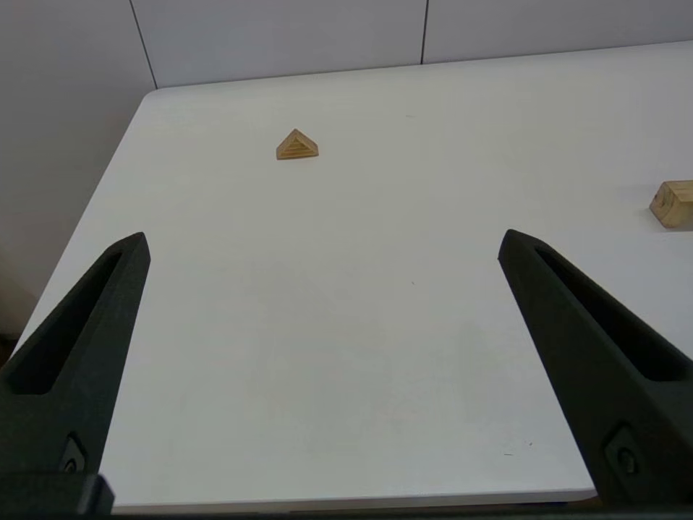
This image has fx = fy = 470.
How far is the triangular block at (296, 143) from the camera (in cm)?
52.4
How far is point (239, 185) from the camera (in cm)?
50.3
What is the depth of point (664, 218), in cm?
39.8
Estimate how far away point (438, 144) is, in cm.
52.6
